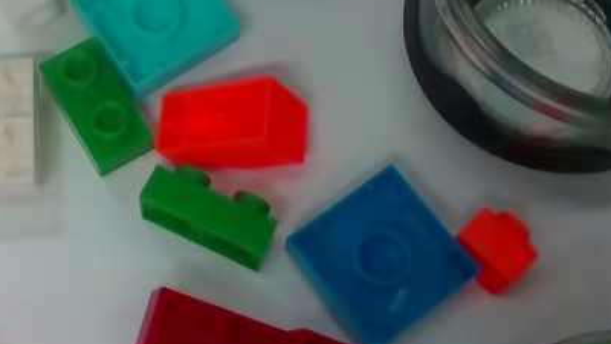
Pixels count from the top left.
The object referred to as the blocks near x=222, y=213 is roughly 32 mm long.
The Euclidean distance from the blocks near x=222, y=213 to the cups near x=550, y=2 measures 105 mm.
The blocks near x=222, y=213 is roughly 13 mm across.
